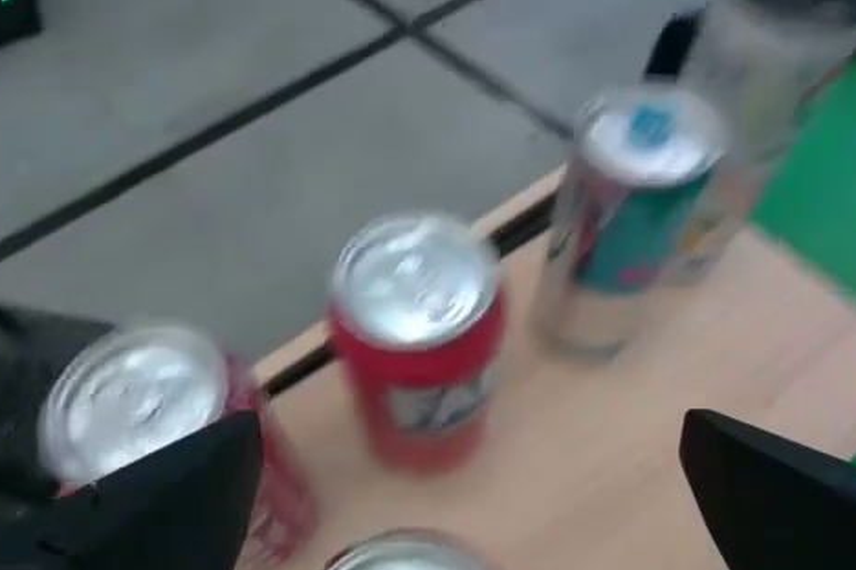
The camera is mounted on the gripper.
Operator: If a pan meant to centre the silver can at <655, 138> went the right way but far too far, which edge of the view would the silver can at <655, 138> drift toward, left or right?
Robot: left
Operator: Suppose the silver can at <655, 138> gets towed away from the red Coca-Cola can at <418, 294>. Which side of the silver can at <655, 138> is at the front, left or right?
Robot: right
